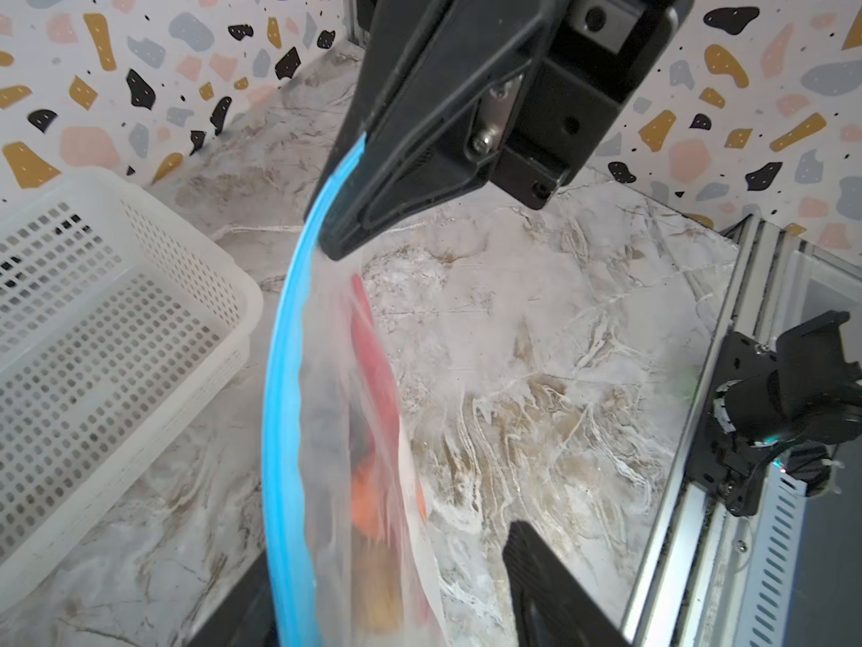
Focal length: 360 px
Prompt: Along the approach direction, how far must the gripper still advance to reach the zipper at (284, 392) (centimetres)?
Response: Around 0.8 centimetres

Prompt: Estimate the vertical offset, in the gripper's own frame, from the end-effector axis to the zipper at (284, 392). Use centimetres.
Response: 4.0 centimetres up

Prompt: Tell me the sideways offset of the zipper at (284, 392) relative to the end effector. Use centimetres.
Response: 2.6 centimetres to the left

